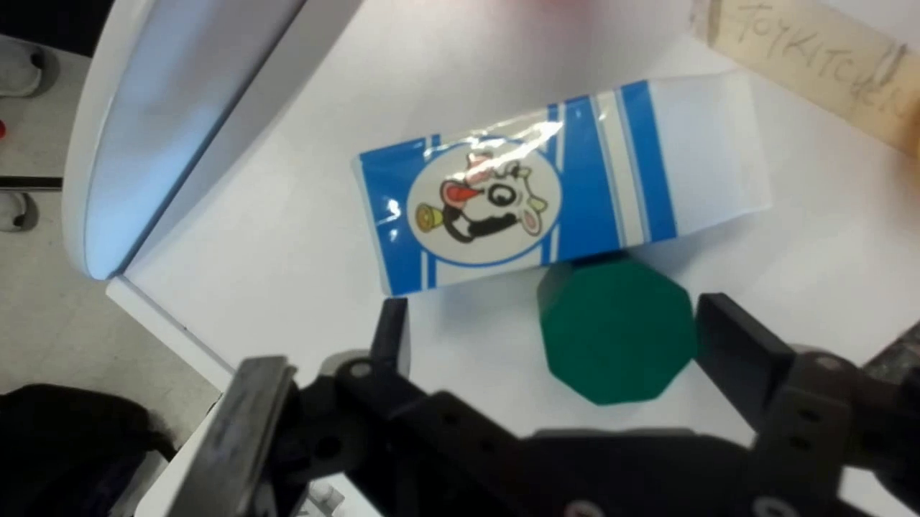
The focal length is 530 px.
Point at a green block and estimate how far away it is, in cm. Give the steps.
Location: (618, 325)
Opposite edges: (543, 340), (693, 318)
Apparent size = √((693 - 543)² + (340 - 318)²) = 152 px
Physical size ≈ 3.8 cm
Depth = focal length × physical size / apparent size = 530 × 3.8 / 152 = 13.2 cm
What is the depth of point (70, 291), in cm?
114.3
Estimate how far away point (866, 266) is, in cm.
16.3
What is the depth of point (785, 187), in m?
0.162
